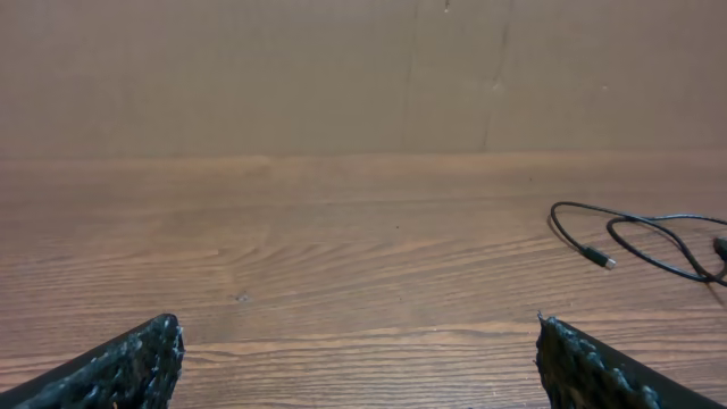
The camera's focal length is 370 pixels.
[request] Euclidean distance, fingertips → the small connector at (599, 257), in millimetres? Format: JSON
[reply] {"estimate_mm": 383}
